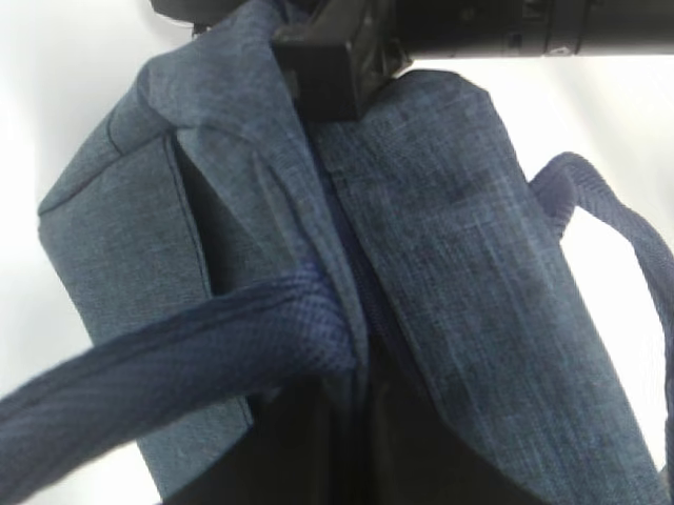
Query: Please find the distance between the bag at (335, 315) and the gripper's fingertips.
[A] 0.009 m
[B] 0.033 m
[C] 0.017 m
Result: [B]
